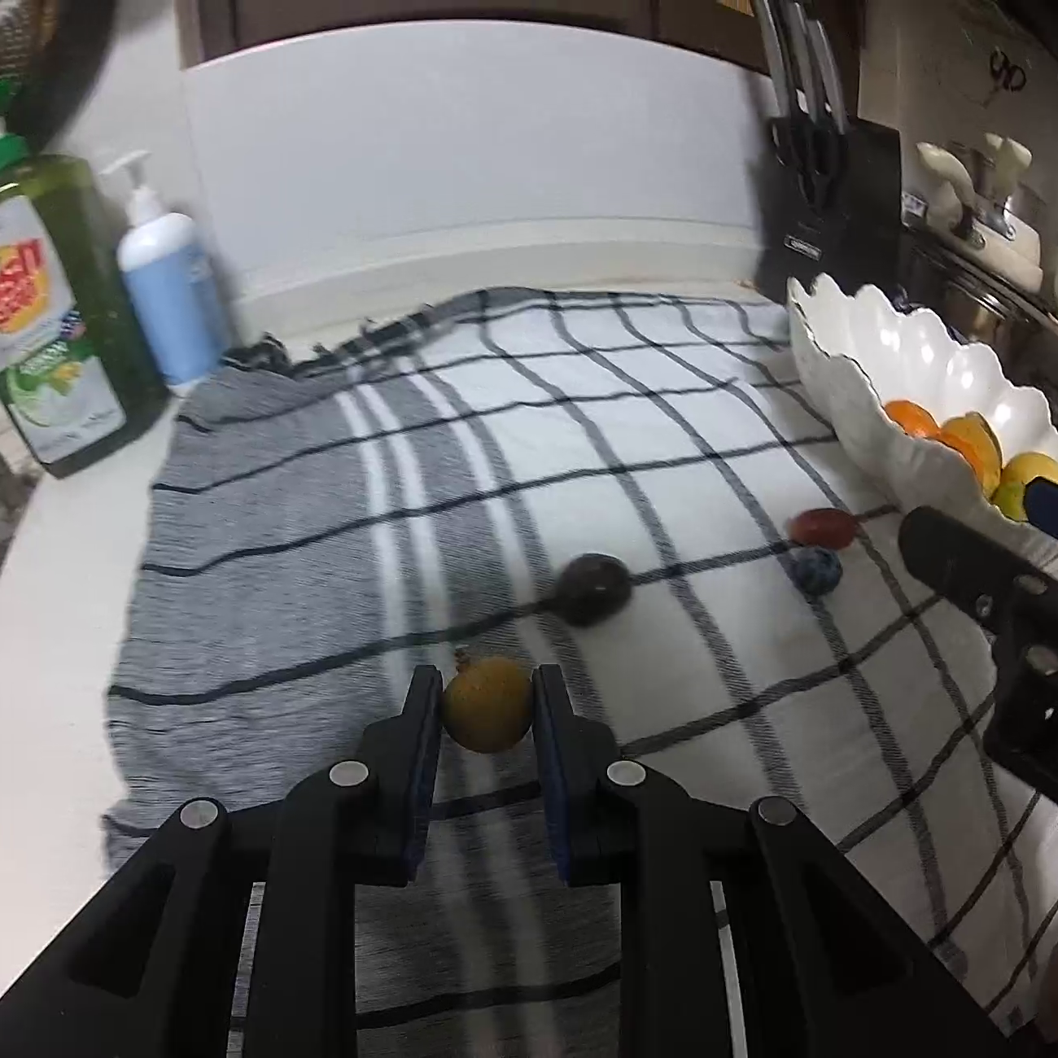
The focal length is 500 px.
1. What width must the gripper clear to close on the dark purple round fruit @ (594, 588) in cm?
2.4 centimeters
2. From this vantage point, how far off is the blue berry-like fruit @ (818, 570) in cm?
17.2 centimeters
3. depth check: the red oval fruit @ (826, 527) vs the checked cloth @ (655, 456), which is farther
The checked cloth
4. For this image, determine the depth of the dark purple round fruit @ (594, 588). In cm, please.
16.3 centimeters
